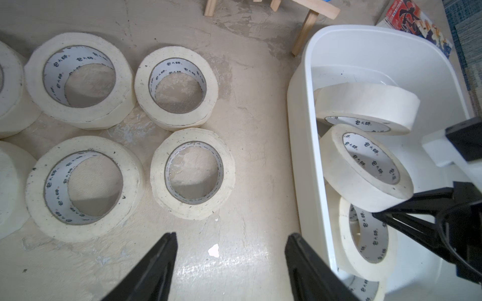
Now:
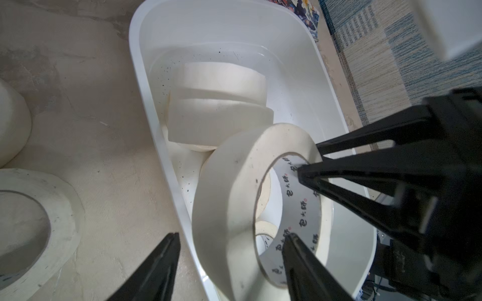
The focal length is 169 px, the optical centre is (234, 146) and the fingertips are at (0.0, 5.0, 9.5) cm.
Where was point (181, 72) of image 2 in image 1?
[343, 87]
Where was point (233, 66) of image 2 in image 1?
[397, 89]
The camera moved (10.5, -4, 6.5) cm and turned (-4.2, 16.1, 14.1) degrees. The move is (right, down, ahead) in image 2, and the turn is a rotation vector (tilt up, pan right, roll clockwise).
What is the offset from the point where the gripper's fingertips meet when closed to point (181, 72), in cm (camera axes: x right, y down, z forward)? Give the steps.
Same point in image 1: (343, 87)
Lens distortion: small
Corrected for the turn = (343, 87) rotated by (4.2, -16.1, -14.1) degrees = (271, 63)
Parallax in x = 271 − 181 = 90 px
Pixels from centre = 271 − 234 = 37 px
Depth = (focal length × move right − pixels from centre × move ahead) ÷ parallax = (169 × 10.5 − 37 × 6.5) ÷ 90 = (1774.5 − 240.5) ÷ 90 = 1534 ÷ 90 = 17.0 cm
Right of the camera ≈ -5.3 cm
Down from the camera ≈ -7.0 cm
Offset = (right, down, depth) − fingertips = (-5.3, -7.0, 17.0) − (0.0, 5.0, 9.5) = (-5.3, -12.0, 7.5) cm
If I closed now, would that point be between the fingertips? no
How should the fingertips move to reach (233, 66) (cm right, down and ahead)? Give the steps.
Same point in image 1: (397, 89)
Lens distortion: small
Corrected for the turn = (397, 89) rotated by (4.2, -16.1, -14.1) degrees = (311, 59)
Parallax in x = 311 − 233 = 78 px
Pixels from centre = 311 − 234 = 77 px
Depth = (focal length × move right − pixels from centre × move ahead) ÷ parallax = (169 × 10.5 − 77 × 6.5) ÷ 78 = (1774.5 − 500.5) ÷ 78 = 1274 ÷ 78 = 16.3 cm
Right of the camera ≈ -0.1 cm
Down from the camera ≈ -7.3 cm
Offset = (right, down, depth) − fingertips = (-0.1, -7.3, 16.3) − (0.0, 5.0, 9.5) = (-0.1, -12.3, 6.8) cm
If I closed now, would that point be between the fingertips? no
